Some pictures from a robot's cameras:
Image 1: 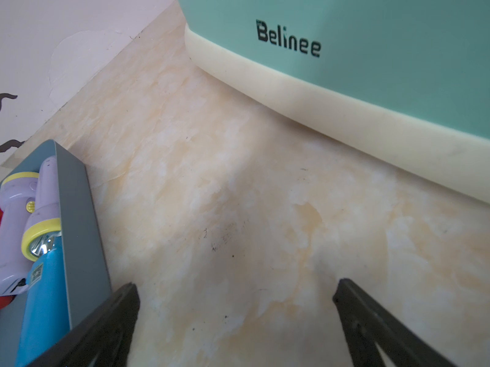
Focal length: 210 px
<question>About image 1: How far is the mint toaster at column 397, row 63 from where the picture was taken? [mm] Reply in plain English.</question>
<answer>Along the camera's viewing axis, the mint toaster at column 397, row 63 is 89 mm out.</answer>
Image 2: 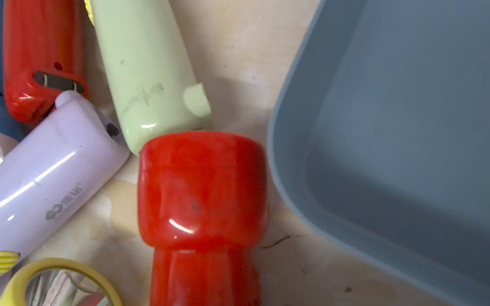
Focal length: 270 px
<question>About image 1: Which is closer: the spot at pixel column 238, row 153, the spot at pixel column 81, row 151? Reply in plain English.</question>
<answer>Out of the spot at pixel column 238, row 153 and the spot at pixel column 81, row 151, closest to the camera is the spot at pixel column 238, row 153.</answer>
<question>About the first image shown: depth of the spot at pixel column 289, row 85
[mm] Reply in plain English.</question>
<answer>The spot at pixel column 289, row 85 sits 134 mm from the camera.</answer>
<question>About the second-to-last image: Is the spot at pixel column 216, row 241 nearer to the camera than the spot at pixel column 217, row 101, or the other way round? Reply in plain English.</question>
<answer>Comparing the spot at pixel column 217, row 101 and the spot at pixel column 216, row 241, the smaller distance from the camera belongs to the spot at pixel column 216, row 241.</answer>
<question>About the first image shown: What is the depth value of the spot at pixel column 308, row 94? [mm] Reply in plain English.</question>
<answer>The depth at the spot at pixel column 308, row 94 is 128 mm.</answer>
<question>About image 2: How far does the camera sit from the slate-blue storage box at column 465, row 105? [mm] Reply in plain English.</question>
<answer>As far as I can tell, the slate-blue storage box at column 465, row 105 is 111 mm from the camera.</answer>
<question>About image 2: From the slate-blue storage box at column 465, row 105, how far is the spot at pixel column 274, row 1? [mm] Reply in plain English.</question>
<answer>A string stretched from the slate-blue storage box at column 465, row 105 to the spot at pixel column 274, row 1 would measure 89 mm.</answer>
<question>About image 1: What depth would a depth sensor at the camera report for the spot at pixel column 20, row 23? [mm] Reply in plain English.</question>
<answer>As far as I can tell, the spot at pixel column 20, row 23 is 323 mm from the camera.</answer>
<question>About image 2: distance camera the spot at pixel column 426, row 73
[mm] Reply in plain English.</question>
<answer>The distance from the camera to the spot at pixel column 426, row 73 is 116 mm.</answer>
